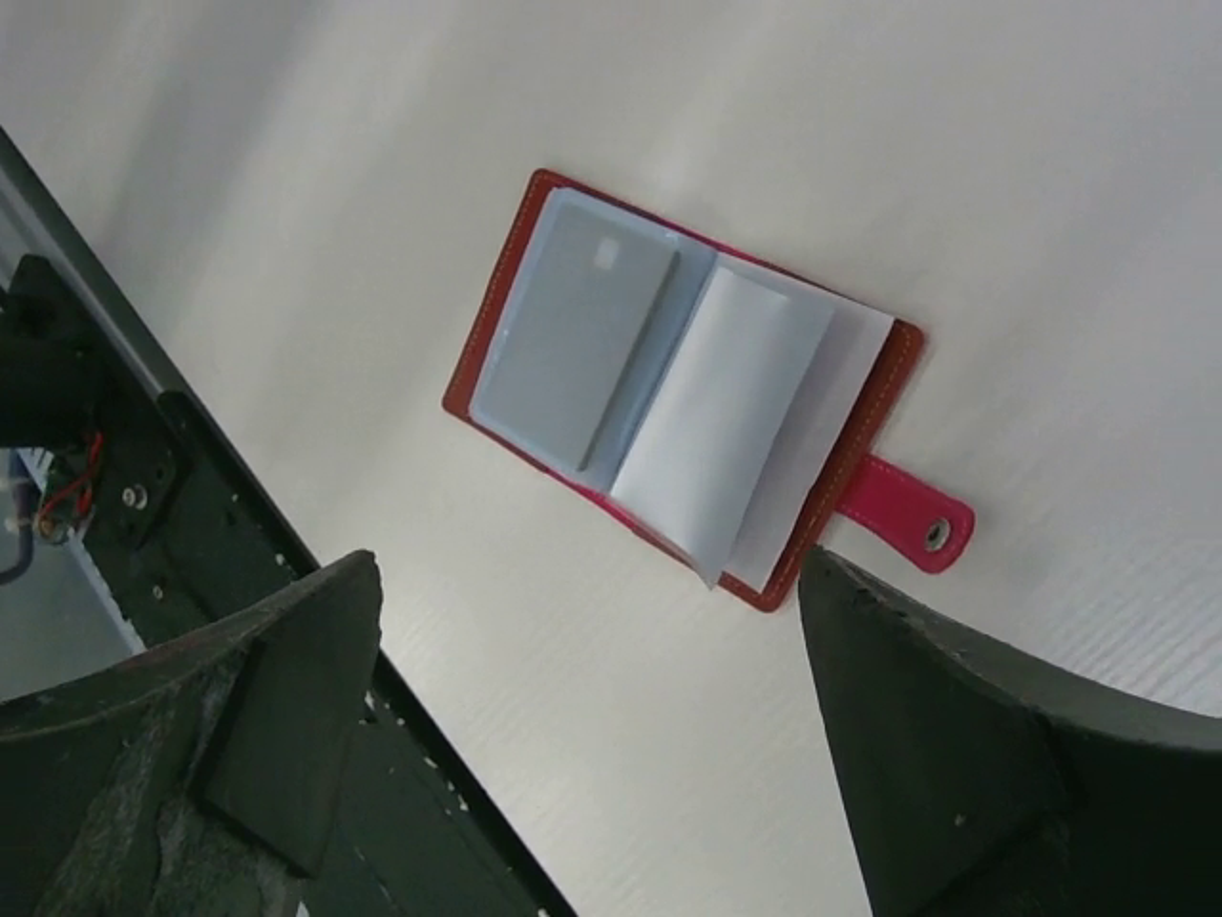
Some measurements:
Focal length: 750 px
**Could a parallel gripper set to 5 cm close around the red strap?
[A] Yes
[B] No**
A

**which one closer to camera, the red strap or the grey credit card?
[A] the red strap
[B] the grey credit card**
A

**I'd like the real length of the grey credit card, please.
[A] 15.4 cm
[B] 9.1 cm**
B

